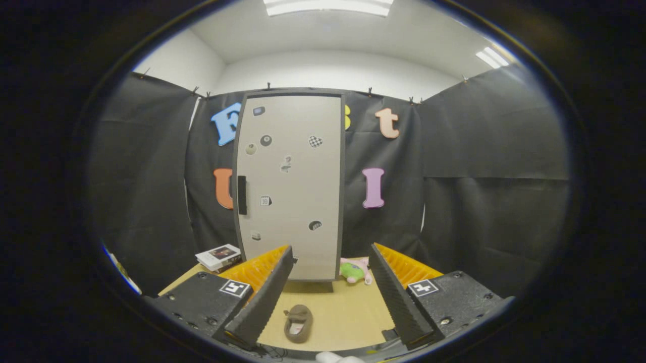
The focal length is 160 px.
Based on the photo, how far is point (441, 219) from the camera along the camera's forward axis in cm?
105.4

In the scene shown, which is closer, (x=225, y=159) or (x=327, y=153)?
(x=327, y=153)

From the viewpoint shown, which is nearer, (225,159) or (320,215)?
(320,215)

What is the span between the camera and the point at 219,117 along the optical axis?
104.1 cm

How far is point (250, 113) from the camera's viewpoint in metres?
0.494

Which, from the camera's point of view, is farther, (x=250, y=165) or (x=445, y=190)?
(x=445, y=190)

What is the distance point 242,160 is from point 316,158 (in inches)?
10.09

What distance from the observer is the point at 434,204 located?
114.8cm

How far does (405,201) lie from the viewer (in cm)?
122.3

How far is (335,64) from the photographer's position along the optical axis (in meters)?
1.182

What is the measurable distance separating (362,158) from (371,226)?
61.7 cm

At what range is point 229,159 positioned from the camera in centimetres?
107.2

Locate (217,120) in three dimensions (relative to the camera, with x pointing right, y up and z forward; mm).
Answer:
(-934, 610, 1041)

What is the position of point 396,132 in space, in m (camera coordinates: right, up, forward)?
(0.570, 0.483, 1.194)

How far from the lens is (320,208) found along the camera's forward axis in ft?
1.772

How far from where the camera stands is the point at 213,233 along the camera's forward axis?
103.2cm

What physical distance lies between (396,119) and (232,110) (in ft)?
4.576

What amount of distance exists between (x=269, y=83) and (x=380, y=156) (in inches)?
47.85

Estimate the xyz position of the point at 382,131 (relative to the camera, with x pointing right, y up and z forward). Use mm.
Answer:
(439, 476, 1185)

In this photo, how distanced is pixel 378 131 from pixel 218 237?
163.3cm

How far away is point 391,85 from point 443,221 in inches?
58.88
